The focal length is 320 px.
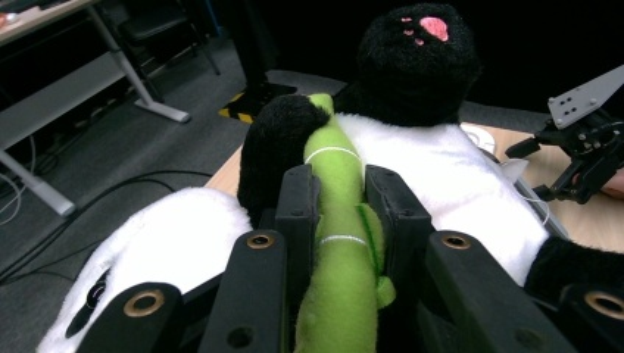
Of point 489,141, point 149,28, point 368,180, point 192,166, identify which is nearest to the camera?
point 368,180

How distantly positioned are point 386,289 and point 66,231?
1.768 meters

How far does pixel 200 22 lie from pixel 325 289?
2.828 metres

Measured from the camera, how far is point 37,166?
177.8cm

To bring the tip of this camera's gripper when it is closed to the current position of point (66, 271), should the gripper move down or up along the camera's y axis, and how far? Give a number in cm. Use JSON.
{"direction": "down", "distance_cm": 37.5}

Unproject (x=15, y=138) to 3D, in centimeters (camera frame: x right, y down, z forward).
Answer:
(-146.0, -18.6, 156.1)

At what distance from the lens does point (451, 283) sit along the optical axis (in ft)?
0.198

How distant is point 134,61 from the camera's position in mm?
1929

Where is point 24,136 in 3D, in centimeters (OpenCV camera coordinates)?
(-143.9, -20.4, 158.5)

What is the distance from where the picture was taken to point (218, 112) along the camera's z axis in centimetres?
188.6

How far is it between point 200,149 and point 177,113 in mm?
378

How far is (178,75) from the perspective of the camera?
2.306 m

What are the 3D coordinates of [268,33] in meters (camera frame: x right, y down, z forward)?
(-0.220, -0.727, 1.610)

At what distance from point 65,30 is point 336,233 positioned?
2297 millimetres

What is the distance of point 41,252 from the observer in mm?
1372

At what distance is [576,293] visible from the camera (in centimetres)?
5.9

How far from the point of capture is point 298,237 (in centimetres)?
7.8

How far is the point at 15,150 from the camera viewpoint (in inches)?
68.39

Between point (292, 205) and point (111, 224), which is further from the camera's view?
point (111, 224)

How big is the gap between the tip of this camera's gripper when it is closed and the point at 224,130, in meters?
1.732

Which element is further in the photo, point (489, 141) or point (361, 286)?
point (489, 141)

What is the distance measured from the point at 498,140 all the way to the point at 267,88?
1.488 m

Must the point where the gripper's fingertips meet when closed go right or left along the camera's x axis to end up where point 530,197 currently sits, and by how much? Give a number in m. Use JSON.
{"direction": "right", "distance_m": 0.261}

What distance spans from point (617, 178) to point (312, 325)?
48.6cm

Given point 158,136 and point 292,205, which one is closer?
point 292,205

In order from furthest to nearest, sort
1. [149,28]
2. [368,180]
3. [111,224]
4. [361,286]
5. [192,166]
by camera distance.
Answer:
[149,28]
[192,166]
[111,224]
[368,180]
[361,286]

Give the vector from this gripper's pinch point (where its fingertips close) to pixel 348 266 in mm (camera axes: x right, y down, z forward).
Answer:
(-1, 15, -33)
